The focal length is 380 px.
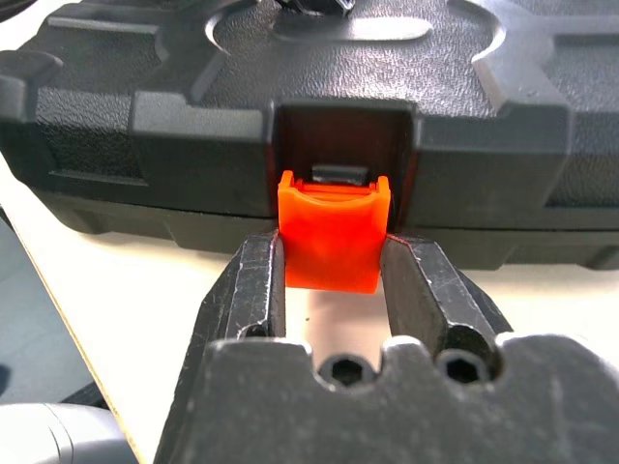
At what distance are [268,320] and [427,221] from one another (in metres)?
0.064

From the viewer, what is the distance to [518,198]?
0.103 m

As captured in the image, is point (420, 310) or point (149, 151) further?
point (149, 151)

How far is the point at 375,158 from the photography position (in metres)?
0.106

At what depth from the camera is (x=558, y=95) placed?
9.8 cm

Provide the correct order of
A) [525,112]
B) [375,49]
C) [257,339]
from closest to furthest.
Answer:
[257,339] < [525,112] < [375,49]

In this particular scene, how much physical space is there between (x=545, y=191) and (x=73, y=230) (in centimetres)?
17.1

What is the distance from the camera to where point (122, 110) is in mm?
104

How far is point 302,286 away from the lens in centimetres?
11.1

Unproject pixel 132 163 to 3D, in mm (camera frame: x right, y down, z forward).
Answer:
(-50, -19, 111)

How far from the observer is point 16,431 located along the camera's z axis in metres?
0.278

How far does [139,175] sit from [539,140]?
0.358 ft

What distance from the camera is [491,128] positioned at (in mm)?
94

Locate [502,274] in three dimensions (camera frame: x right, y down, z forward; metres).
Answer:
(0.067, 0.015, 0.129)

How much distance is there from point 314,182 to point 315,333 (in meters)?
0.049

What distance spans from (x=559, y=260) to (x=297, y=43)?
0.114 meters

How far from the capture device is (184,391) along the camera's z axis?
0.200 feet

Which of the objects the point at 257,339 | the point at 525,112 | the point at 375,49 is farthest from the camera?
the point at 375,49

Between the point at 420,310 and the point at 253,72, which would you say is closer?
the point at 420,310

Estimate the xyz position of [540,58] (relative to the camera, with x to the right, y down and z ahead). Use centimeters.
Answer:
(7.1, -5.2, 11.4)

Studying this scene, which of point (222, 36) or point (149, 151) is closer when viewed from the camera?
point (149, 151)

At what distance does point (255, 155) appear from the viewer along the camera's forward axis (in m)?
0.101

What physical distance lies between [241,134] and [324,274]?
0.044 m
